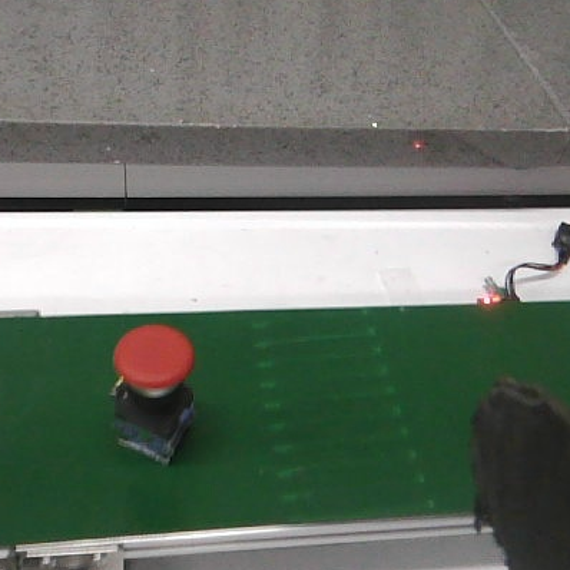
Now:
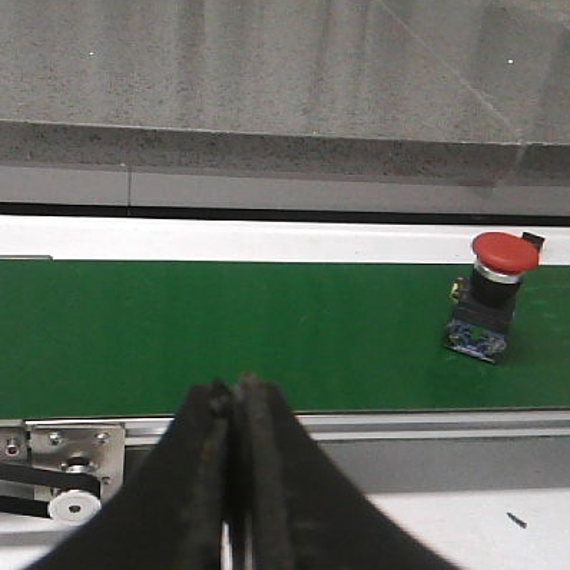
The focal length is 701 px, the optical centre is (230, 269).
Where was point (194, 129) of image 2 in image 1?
[195, 123]
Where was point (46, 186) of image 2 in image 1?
[34, 182]
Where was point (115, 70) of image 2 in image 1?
[106, 33]
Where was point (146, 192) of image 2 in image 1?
[145, 185]
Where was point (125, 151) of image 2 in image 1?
[119, 147]
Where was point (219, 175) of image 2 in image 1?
[226, 167]
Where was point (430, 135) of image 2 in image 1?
[465, 120]
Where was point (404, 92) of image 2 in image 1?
[438, 52]
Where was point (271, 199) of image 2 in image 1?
[283, 189]
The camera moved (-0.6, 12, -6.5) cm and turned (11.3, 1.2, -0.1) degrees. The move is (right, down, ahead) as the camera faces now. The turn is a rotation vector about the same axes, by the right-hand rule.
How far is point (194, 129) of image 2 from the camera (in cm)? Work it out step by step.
In image 1: (195, 123)
Lens distortion: small
With the camera's turn undone = (195, 123) rotated by (-11.3, -1.2, 0.1) degrees = (181, 263)
Shift in y = 263 − 129 = 134 px
Pixels from centre = 263 − 269 = -6 px
Depth = (focal length × move down − pixels from centre × move ahead) / shift = (701 × 12 − (-6) × (-6.5)) / 134 = (8412 − 39) / 134 = 8373 / 134 = 62.5 cm
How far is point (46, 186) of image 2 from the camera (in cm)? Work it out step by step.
In image 1: (34, 182)
Lens distortion: small
With the camera's turn undone = (34, 182) rotated by (-11.3, -1.2, 0.1) degrees = (19, 320)
Shift in y = 320 − 186 = 134 px
Pixels from centre = 320 − 269 = 51 px
Depth = (focal length × move down − pixels from centre × move ahead) / shift = (701 × 12 − 51 × (-6.5)) / 134 = (8412 − (-331.5)) / 134 = 8743.5 / 134 = 65.2 cm
